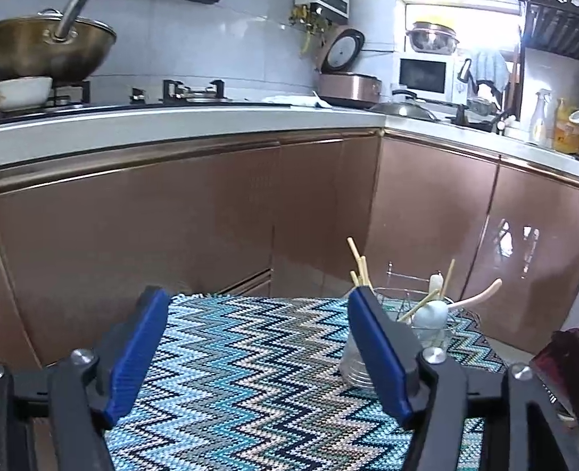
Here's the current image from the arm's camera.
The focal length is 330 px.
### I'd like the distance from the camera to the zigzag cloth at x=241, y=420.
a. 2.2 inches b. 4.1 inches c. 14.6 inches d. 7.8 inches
c

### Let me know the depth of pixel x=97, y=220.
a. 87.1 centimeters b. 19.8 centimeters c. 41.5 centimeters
c

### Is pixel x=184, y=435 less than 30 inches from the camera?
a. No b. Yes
b

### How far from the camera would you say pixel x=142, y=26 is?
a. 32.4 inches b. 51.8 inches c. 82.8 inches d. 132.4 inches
a

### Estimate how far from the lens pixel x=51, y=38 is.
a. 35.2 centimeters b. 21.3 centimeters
a

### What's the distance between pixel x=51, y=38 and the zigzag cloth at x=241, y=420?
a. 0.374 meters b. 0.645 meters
b

